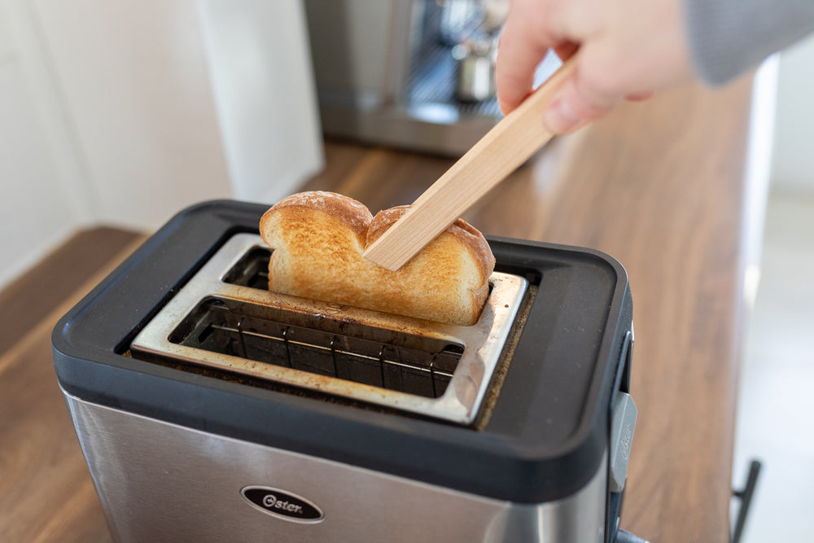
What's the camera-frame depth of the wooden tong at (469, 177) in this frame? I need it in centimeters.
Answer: around 46.7 centimeters
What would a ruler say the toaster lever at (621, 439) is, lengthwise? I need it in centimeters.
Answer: around 4.5 centimeters
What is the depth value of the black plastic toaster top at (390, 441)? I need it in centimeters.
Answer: around 45.8 centimeters
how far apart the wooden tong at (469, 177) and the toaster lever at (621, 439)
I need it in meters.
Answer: around 0.141 meters
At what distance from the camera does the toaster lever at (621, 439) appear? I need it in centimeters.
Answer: around 50.4 centimeters
